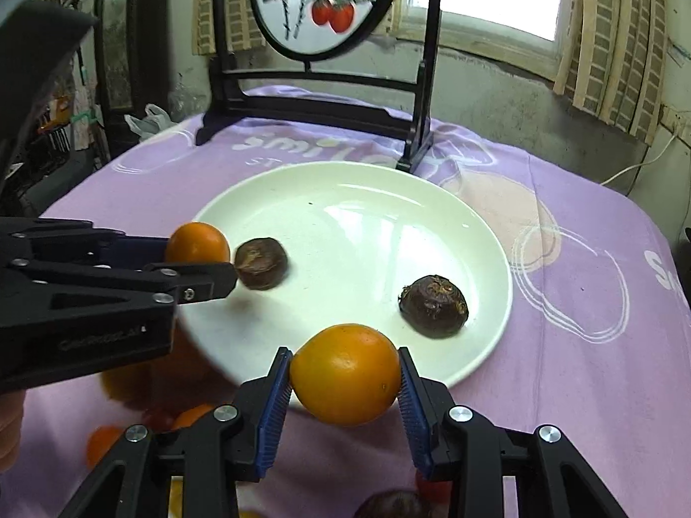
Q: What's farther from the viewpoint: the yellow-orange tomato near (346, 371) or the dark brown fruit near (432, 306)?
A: dark brown fruit
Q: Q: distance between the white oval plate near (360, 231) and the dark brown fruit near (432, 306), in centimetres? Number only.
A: 11.0
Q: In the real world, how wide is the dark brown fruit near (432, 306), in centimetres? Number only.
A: 4.0
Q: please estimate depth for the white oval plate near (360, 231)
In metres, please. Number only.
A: 0.272
